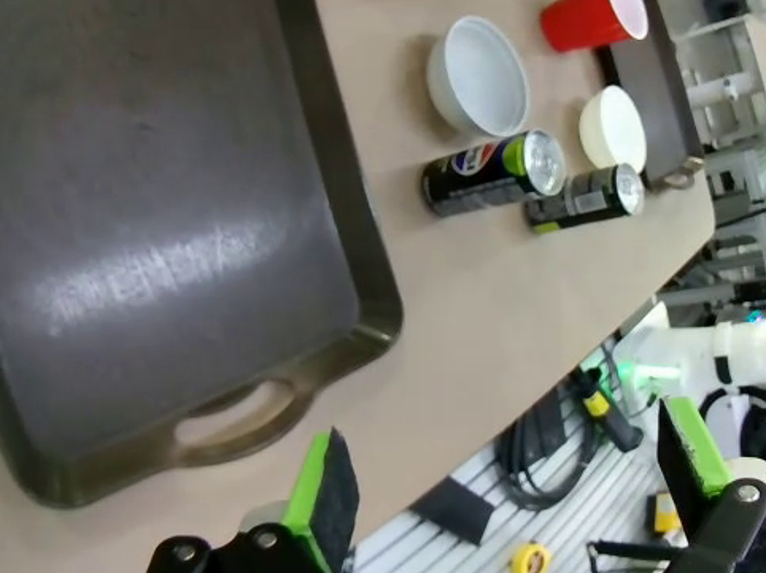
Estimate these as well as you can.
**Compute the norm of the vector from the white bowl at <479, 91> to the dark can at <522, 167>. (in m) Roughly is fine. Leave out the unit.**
0.16

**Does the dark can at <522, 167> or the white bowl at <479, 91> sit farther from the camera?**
white bowl

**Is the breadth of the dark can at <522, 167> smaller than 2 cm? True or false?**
False.

